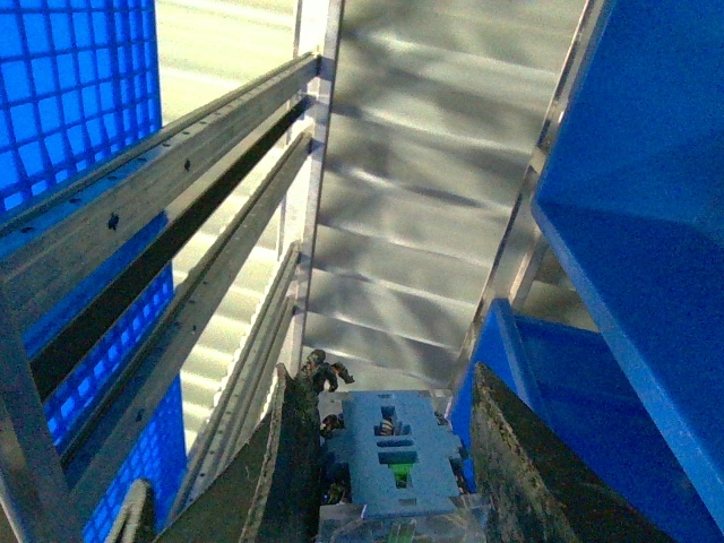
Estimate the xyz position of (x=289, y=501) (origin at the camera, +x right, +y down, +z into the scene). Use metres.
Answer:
(-0.010, 0.032, 0.063)

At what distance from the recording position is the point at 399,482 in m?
0.081

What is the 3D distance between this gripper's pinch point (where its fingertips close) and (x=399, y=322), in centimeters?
112.0

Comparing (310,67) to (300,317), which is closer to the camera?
(310,67)

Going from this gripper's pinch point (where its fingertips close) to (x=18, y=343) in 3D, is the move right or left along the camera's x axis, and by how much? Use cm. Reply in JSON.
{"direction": "left", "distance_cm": 13.2}

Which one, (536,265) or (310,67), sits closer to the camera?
(310,67)

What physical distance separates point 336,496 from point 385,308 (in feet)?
3.678

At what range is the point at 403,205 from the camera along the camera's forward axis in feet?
3.432

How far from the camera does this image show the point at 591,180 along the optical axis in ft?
1.497

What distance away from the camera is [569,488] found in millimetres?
64

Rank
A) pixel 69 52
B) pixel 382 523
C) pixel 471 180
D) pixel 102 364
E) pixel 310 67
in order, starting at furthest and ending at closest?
pixel 471 180 > pixel 310 67 > pixel 102 364 > pixel 69 52 > pixel 382 523

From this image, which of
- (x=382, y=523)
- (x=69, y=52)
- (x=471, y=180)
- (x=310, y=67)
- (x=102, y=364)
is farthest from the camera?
(x=471, y=180)

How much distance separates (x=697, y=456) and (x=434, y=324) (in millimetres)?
983

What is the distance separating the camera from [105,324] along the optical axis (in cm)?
31.7

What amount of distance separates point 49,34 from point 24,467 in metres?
0.225

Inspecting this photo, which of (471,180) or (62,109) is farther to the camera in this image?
(471,180)

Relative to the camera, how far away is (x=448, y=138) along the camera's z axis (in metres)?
0.951

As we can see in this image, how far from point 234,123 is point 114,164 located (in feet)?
0.594

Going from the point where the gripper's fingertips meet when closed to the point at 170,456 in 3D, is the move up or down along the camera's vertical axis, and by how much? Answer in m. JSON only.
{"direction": "down", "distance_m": 0.194}

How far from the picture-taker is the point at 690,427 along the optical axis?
222mm

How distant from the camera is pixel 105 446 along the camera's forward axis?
0.999 feet

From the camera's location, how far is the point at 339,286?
118.0 centimetres

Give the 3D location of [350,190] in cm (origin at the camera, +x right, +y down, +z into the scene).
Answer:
(-2.8, -19.9, 104.5)

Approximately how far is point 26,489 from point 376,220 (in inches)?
36.95

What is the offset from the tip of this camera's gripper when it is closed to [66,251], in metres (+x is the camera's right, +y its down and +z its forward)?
(-0.158, -0.035, 0.126)

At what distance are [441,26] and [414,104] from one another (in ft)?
0.491

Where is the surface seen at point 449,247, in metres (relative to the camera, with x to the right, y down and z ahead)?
(0.210, -0.070, 1.080)
